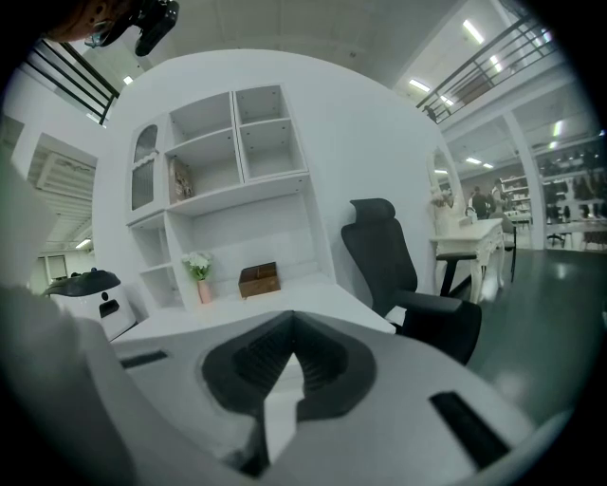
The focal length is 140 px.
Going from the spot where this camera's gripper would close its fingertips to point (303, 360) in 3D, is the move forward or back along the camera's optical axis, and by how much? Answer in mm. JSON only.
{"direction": "back", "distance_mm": 18}

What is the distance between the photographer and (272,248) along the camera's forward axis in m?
0.802

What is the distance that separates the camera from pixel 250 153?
2.493ft

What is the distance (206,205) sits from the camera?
621mm

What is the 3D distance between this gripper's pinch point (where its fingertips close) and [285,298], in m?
0.497

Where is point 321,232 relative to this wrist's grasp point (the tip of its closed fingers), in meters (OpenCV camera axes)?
(0.100, -0.101, 0.539)

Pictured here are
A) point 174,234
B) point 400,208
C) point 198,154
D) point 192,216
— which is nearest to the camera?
point 174,234

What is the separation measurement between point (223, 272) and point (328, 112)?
129.2 cm

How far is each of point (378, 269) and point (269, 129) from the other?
92.8 cm

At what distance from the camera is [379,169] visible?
0.888m

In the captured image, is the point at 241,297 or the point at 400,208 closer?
the point at 241,297

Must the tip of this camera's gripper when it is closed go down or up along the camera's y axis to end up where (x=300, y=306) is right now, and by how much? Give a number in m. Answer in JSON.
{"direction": "down", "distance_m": 0.172}

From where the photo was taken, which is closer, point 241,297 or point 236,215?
point 241,297

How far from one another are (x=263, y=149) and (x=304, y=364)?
0.964 m

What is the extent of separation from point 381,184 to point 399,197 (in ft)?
0.622

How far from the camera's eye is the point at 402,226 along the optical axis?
931mm

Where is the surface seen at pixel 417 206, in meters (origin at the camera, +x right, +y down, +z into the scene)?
(0.959, -0.297, 0.962)

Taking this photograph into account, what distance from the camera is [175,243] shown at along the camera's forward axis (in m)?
0.548

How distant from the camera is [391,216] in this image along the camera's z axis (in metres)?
0.839

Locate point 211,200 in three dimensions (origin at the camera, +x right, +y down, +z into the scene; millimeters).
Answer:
(-412, -195, 590)

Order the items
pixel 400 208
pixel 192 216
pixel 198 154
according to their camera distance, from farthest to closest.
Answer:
pixel 400 208
pixel 192 216
pixel 198 154

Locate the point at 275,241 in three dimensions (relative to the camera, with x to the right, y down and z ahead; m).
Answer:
(-0.143, -0.006, 0.803)

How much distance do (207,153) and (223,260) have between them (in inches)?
24.03

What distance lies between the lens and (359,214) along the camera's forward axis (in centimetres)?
74.7

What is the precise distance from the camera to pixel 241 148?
544 mm

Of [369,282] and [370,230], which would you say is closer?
[369,282]

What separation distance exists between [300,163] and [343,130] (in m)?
0.558
